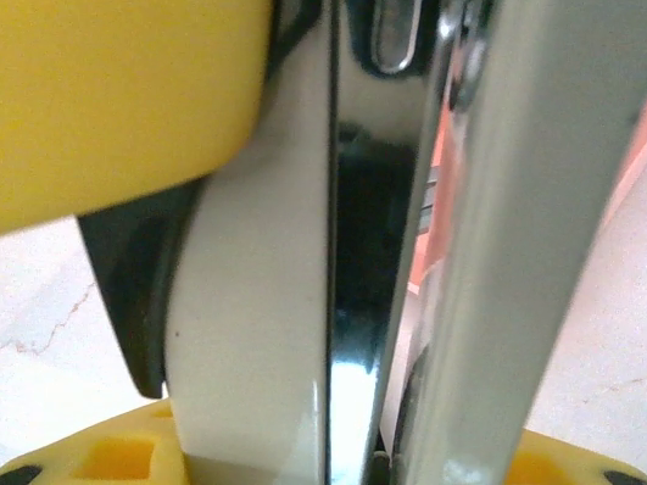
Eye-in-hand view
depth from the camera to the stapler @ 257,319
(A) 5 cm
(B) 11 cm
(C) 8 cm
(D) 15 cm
(A) 5 cm
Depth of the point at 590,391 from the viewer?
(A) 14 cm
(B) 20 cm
(B) 20 cm
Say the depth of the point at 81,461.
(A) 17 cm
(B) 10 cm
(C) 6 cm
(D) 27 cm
(C) 6 cm
